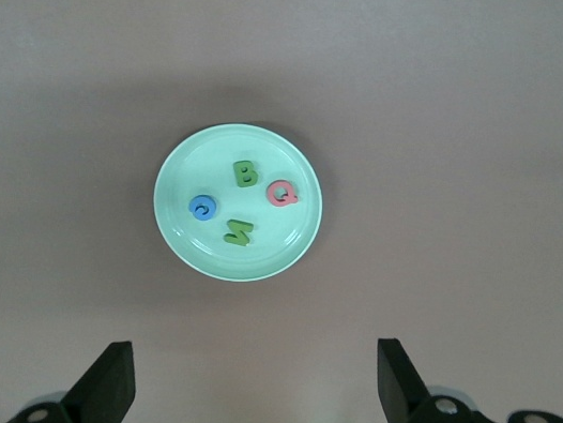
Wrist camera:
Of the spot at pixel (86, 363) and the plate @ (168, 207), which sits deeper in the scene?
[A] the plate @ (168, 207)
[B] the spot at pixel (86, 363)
[B]
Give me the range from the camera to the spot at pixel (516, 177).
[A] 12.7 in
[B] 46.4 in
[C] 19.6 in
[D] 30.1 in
[C]
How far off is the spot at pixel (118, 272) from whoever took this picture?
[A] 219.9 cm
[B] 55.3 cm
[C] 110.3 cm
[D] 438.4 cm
[B]
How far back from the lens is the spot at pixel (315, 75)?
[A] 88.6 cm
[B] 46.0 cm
[B]
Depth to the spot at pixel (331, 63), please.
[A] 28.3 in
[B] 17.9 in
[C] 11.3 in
[B]
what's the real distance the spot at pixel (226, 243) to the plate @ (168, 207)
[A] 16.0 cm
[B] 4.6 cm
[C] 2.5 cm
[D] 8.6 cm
[D]
